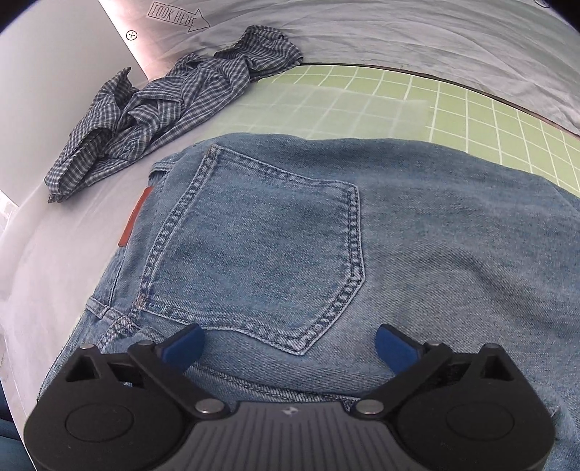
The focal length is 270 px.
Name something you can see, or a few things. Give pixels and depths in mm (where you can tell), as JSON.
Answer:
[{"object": "crumpled blue checked shirt", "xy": [170, 108], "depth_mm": 308}, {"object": "pale sheet", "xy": [435, 36]}]

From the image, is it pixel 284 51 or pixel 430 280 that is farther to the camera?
pixel 284 51

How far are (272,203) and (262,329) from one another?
0.08m

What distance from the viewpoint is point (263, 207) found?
180mm

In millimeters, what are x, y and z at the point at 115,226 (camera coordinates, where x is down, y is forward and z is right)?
(-42, 263, -201)

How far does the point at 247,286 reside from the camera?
0.540ft

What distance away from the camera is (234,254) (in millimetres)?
171

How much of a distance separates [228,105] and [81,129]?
25.7 centimetres

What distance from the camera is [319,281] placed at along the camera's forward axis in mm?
162

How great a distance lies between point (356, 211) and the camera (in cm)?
17.4

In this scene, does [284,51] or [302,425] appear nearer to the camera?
[302,425]

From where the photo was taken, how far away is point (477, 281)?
0.444 ft

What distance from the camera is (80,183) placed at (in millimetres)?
327

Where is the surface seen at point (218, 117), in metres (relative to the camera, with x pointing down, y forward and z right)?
(-0.195, 0.313, -0.094)

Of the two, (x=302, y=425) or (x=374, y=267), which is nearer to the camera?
(x=302, y=425)

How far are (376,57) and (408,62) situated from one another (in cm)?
4.8

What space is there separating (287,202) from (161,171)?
133 millimetres

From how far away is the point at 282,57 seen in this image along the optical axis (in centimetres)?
33.4
